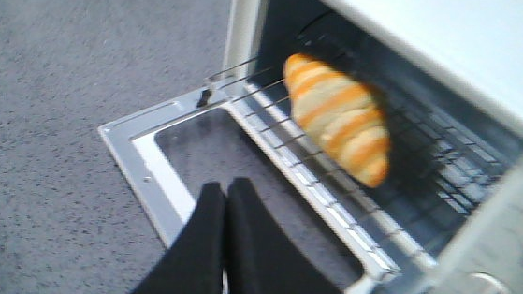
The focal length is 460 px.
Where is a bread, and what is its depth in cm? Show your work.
Location: (336, 110)
Opposite edges: (315, 142), (365, 85)
Span in pixels = √((365 − 315)² + (142 − 85)²) = 76 px
Physical span ≈ 6.3 cm
Distance = focal length × physical span / span in pixels = 460 × 6.3 / 76 = 38.1 cm
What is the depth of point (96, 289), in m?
0.355
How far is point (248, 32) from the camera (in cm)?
45.7
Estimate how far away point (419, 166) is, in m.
0.441
